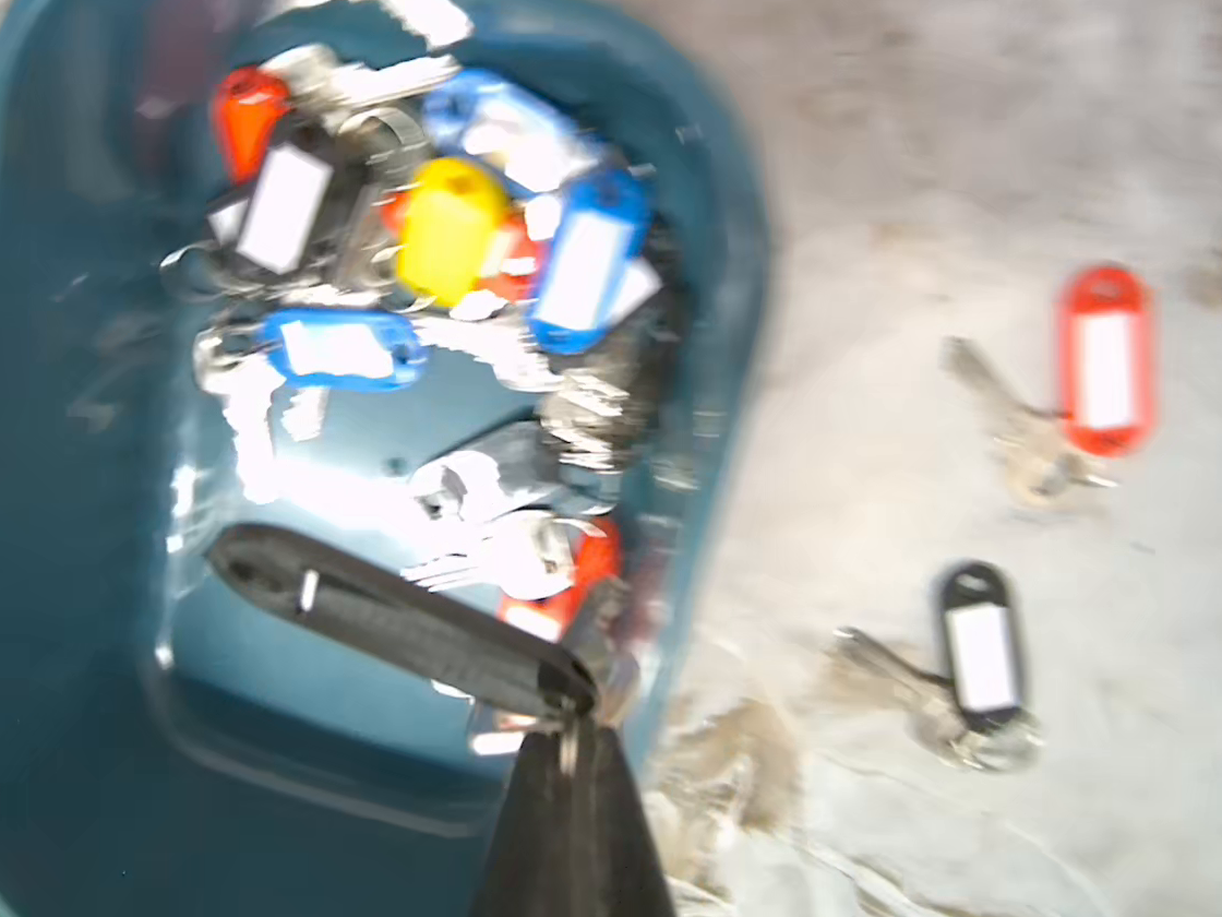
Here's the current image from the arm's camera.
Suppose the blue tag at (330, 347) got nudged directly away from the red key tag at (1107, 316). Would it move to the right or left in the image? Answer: left
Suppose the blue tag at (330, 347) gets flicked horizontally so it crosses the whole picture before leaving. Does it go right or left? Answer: right
